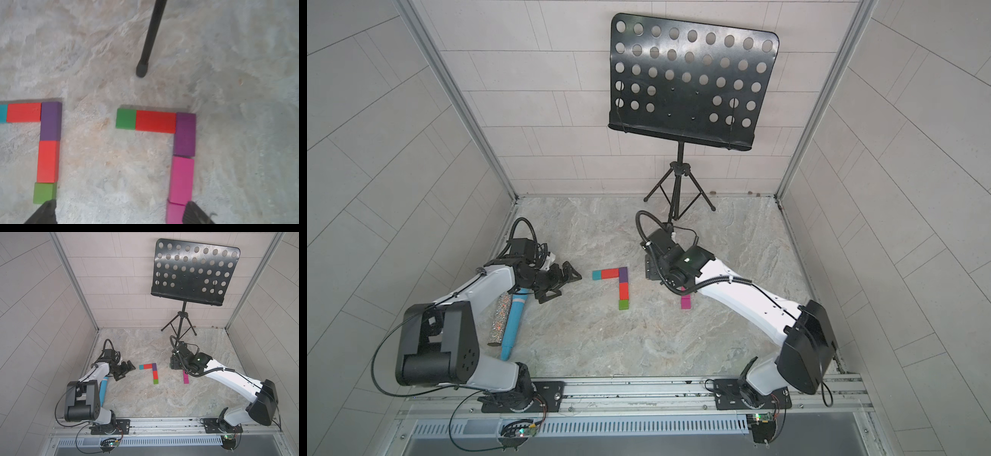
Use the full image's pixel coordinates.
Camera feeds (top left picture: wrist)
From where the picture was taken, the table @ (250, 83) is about 300 mm away.
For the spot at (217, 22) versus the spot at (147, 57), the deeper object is the spot at (217, 22).
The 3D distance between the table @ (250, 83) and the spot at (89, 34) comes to 282 mm.
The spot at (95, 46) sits 296 mm from the camera.
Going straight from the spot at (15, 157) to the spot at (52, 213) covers 252 mm.
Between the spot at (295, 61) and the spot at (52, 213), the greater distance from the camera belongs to the spot at (295, 61).
